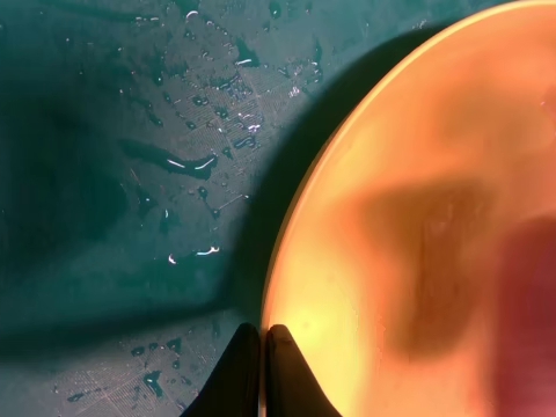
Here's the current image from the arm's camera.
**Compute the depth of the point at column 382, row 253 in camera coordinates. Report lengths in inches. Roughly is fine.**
5

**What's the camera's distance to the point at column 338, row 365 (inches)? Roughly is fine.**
5

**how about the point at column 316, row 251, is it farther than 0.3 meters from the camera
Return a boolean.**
False

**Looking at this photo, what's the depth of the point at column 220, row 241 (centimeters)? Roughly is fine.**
10

